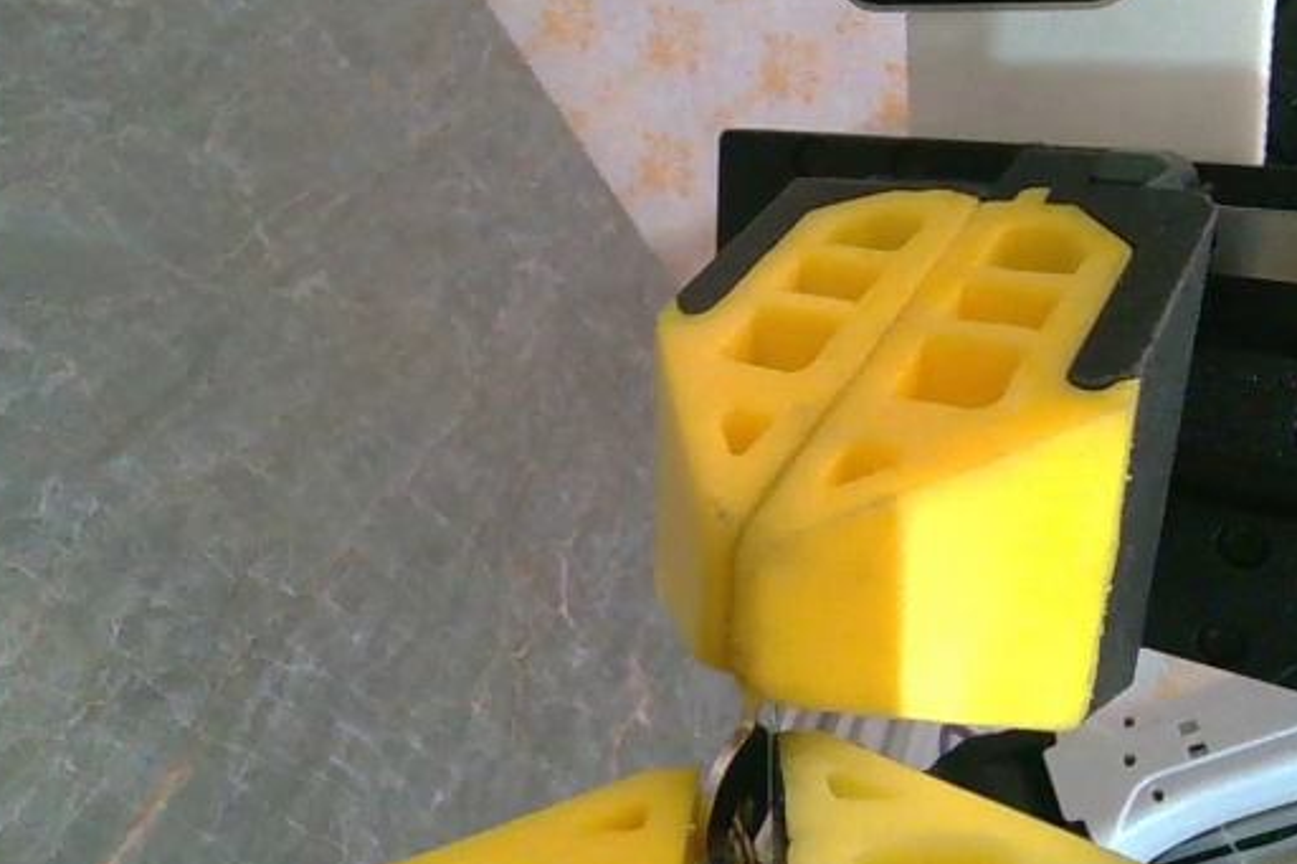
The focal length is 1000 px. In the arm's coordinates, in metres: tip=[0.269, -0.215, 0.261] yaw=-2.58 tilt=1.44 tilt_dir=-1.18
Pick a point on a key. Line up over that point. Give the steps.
Key: at (735, 857)
Going straight down, the gripper lands at: (735, 786)
Gap right in the picture ~ -0.003 m
Gap up in the picture ~ -0.008 m
Picture right, in the arm's axes = (cos(yaw), sin(yaw)) = (cos(-2.58), sin(-2.58)) = (-0.846, -0.533)
Picture up, in the arm's axes = (-sin(yaw), cos(yaw)) = (0.533, -0.846)
Move = gap right * picture right + gap up * picture up = -0.003 * (-0.846, -0.533) + (-0.008) * (0.533, -0.846) = (-0.002, 0.008) m
New position = tip + move = (0.269, -0.215) + (-0.002, 0.008) = (0.267, -0.207) m
Distance to move = sqrt((-0.002)**2 + 0.008**2) = 0.008 m
Lined up already (within 0.02 m)? 0.008 < 0.02, so yes
